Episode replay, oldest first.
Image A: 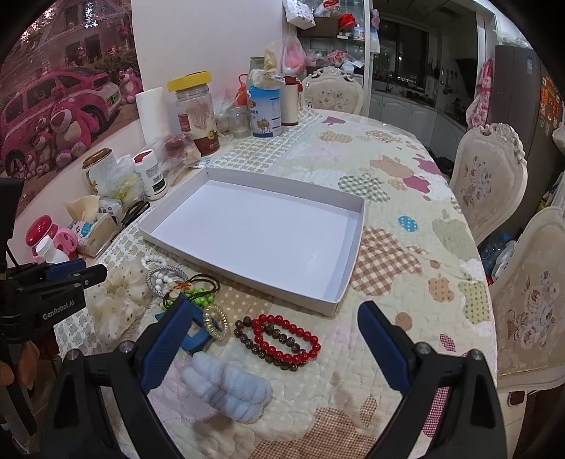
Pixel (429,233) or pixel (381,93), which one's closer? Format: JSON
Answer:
{"answer": "pixel (429,233)"}
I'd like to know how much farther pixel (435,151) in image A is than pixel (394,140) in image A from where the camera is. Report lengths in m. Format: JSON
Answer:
{"answer_m": 1.635}
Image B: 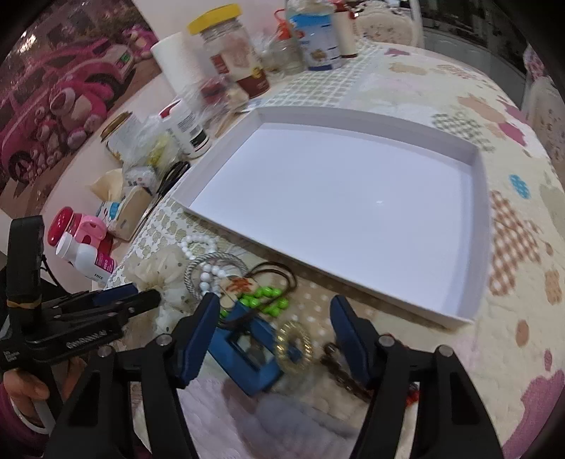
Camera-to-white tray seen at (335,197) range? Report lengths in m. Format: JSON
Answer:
{"answer_m": 0.210}
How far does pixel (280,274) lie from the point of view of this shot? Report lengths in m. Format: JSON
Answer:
{"answer_m": 0.194}
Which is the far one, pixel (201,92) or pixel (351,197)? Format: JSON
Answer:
{"answer": "pixel (201,92)"}
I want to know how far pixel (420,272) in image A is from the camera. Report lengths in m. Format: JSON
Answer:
{"answer_m": 0.263}
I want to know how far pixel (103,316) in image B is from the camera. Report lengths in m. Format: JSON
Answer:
{"answer_m": 0.112}
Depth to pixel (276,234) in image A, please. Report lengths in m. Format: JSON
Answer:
{"answer_m": 0.329}
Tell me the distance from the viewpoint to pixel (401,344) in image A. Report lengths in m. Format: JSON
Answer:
{"answer_m": 0.069}
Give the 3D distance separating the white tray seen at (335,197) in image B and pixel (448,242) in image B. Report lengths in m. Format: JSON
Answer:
{"answer_m": 0.122}
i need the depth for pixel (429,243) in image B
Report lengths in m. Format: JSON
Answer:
{"answer_m": 0.155}
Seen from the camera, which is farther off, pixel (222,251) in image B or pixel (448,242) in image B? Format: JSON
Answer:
{"answer": "pixel (222,251) in image B"}
